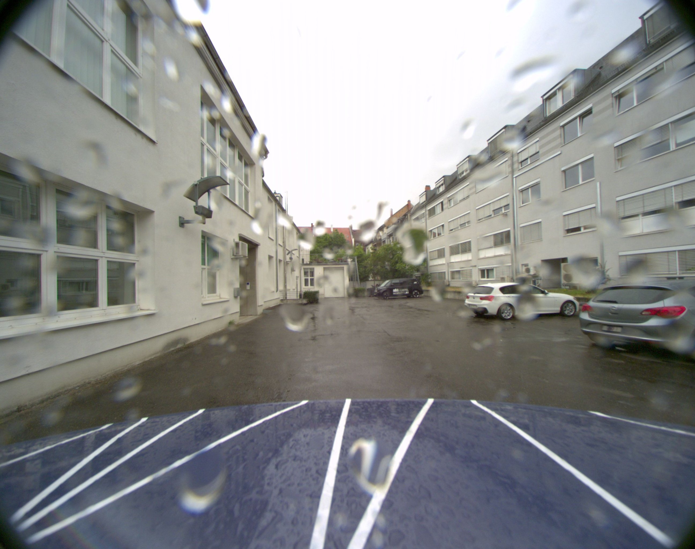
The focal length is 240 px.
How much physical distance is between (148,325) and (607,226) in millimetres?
21507

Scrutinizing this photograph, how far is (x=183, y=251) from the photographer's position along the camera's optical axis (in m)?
6.21

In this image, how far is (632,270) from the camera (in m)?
13.1

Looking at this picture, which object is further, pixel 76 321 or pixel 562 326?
pixel 562 326

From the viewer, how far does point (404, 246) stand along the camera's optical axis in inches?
1430

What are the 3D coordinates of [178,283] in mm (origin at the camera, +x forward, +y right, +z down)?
(6007, -4196, 163)

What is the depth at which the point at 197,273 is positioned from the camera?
22.3 feet

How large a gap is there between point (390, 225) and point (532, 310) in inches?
1777

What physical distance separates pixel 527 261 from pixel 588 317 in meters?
16.5

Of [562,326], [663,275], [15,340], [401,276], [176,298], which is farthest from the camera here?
[401,276]

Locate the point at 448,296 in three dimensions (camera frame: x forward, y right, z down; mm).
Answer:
(20847, 8537, 1671)

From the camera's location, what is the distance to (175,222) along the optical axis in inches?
234

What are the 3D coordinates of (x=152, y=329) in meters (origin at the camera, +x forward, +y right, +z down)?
(5.17, -4.16, 1.11)

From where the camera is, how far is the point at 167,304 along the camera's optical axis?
18.5ft

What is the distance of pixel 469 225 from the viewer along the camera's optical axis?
26621 mm

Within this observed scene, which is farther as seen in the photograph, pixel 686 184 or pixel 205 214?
pixel 686 184

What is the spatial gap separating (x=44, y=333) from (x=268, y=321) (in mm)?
7272

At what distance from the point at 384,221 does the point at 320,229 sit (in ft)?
89.4

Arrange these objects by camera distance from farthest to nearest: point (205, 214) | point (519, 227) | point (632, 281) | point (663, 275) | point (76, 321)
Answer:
1. point (519, 227)
2. point (632, 281)
3. point (663, 275)
4. point (205, 214)
5. point (76, 321)

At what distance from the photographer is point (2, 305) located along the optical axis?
5.39 metres

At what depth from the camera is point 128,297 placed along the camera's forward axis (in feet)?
17.0

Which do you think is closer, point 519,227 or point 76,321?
point 76,321

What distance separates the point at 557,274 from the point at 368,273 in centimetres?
2507
